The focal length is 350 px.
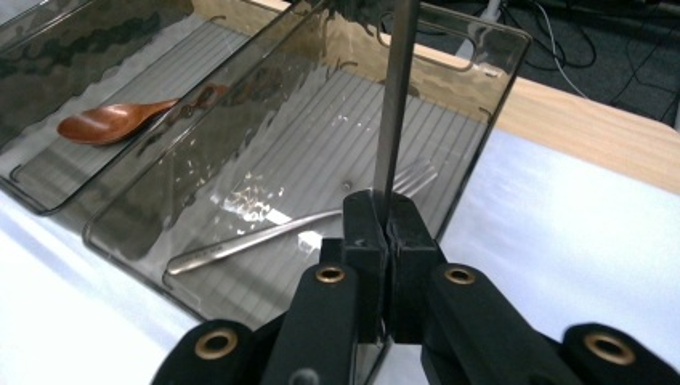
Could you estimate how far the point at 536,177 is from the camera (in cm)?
26.0

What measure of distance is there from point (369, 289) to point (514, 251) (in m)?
0.191

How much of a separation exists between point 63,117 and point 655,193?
486mm

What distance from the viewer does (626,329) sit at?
0.204 metres

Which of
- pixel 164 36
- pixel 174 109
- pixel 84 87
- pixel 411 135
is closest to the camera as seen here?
pixel 174 109

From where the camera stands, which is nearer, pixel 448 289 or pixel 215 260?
pixel 448 289

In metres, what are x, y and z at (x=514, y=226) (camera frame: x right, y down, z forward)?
(0.121, 0.024, 0.241)

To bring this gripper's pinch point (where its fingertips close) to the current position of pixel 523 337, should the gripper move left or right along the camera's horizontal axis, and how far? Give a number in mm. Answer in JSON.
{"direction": "right", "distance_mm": 20}

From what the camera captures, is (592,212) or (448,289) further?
(592,212)

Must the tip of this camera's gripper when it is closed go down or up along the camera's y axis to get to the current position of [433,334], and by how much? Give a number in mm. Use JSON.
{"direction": "down", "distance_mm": 22}

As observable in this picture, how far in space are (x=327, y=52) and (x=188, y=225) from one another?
0.188 metres

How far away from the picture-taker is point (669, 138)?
0.971ft

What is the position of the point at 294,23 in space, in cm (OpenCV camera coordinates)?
(-3.4, -12.6, 25.9)

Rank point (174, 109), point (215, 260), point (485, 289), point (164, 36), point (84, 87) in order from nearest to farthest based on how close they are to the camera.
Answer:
point (485, 289) < point (174, 109) < point (215, 260) < point (84, 87) < point (164, 36)

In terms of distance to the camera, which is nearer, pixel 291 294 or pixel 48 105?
pixel 291 294

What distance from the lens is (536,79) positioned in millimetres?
1248

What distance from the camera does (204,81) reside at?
22.2 cm

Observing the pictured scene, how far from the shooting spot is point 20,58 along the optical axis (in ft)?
0.908

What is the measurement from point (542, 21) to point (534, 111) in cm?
141.8

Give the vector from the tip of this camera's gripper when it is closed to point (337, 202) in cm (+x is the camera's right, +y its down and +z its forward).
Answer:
(-1.0, 0.1, 14.5)

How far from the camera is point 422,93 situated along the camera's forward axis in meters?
0.312

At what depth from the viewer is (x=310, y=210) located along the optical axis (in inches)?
10.01

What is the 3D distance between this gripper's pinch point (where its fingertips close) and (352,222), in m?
0.026

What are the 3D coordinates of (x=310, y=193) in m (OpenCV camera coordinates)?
(-0.022, 0.001, 0.263)

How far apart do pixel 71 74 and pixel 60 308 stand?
209mm

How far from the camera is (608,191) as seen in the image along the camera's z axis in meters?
0.251

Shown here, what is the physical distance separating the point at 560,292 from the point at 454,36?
0.196m
